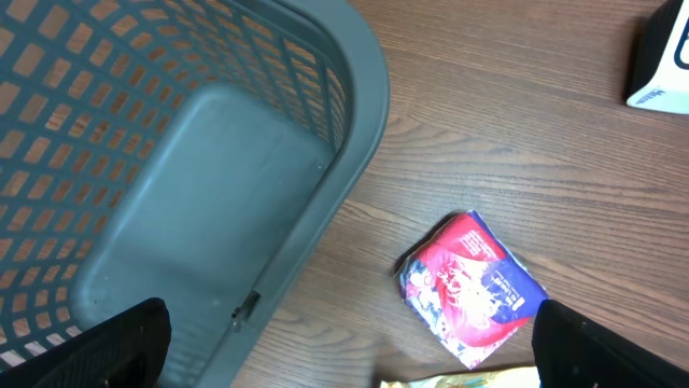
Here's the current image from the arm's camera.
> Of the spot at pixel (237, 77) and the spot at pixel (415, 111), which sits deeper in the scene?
the spot at pixel (415, 111)
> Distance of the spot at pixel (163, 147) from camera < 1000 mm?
yes
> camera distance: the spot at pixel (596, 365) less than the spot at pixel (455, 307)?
yes
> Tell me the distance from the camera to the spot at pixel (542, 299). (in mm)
about 377 mm
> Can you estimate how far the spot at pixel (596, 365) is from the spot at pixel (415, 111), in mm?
about 421 mm
